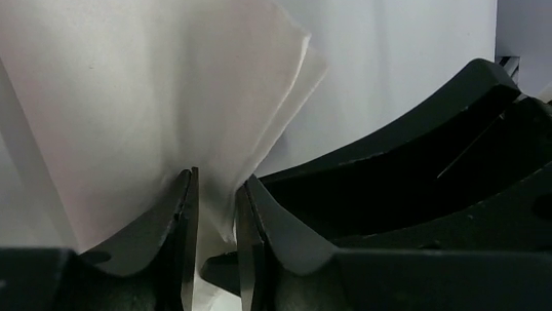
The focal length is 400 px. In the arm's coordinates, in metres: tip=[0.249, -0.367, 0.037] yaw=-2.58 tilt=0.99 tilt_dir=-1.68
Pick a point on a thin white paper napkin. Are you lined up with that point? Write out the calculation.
Thin white paper napkin: at (153, 89)
Going straight down, the gripper lands at: (203, 178)
Error right in the picture ≈ -0.018 m
Error up in the picture ≈ 0.034 m
Picture right, in the arm's axes = (cos(yaw), sin(yaw)) = (cos(-2.58), sin(-2.58)) = (-0.846, -0.533)
Picture up, in the arm's axes = (-sin(yaw), cos(yaw)) = (0.533, -0.846)
Move = error right · picture right + error up · picture up = -0.018 · (-0.846, -0.533) + 0.034 · (0.533, -0.846) = (0.033, -0.019) m
Target = tip + move = (0.249, -0.367) + (0.033, -0.019) = (0.282, -0.386) m
Length of the move = √(0.033² + (-0.019)²) = 0.038 m
Lined up (within 0.02 m)? 0.038 ≥ 0.02, so no
